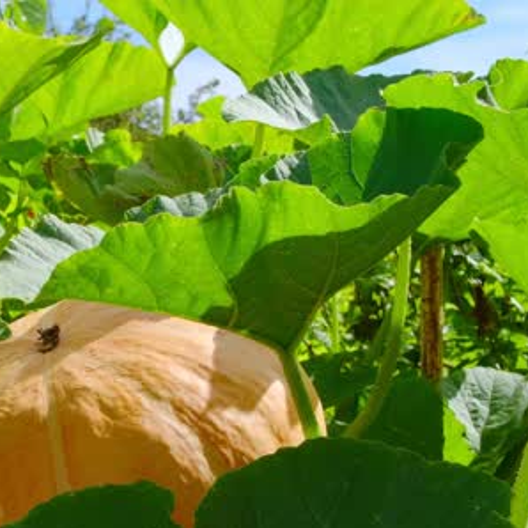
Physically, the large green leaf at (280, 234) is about 1.1 feet in length.
